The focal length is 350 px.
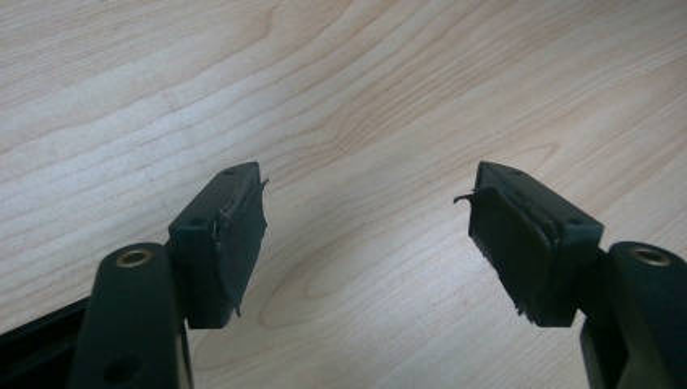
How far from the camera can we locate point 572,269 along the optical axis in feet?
0.24

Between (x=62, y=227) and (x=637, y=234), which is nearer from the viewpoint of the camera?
(x=62, y=227)

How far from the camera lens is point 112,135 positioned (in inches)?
5.95

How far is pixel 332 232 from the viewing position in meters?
0.16

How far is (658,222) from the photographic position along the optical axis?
0.623 feet

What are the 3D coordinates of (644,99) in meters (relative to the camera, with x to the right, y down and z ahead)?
(0.177, -0.056, 0.206)

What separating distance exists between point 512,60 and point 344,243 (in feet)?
0.46

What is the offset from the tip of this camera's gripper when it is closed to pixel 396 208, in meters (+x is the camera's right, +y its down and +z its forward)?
(0.015, -0.001, 0.053)

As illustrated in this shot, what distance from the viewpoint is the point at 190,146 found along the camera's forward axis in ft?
0.51

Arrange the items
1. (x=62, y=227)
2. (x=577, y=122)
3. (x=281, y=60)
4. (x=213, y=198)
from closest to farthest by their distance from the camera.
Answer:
(x=213, y=198)
(x=62, y=227)
(x=281, y=60)
(x=577, y=122)

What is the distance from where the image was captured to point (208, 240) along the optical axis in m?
0.07

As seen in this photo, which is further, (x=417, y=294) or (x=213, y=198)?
(x=417, y=294)

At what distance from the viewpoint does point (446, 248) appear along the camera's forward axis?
167 millimetres

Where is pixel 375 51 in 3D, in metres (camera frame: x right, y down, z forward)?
(0.016, -0.074, 0.181)

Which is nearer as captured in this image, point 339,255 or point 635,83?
point 339,255

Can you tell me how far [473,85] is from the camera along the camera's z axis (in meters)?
0.19

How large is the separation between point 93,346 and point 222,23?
0.523 feet

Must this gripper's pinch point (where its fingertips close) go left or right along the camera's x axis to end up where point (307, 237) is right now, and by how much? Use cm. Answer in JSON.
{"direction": "left", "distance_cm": 2.6}

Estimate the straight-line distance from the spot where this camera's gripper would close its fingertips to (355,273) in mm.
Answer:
52

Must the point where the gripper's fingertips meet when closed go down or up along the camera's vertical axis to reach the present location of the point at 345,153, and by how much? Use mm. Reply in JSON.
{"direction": "up", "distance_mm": 27}

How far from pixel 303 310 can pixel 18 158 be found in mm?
133

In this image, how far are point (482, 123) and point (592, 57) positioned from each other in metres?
0.09

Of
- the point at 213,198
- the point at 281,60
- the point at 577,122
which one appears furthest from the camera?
the point at 577,122

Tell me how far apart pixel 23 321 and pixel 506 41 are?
0.26 m

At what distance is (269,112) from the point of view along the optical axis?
165 mm

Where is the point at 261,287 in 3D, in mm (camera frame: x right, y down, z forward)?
(-35, 39, 149)

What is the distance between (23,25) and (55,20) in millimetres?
12
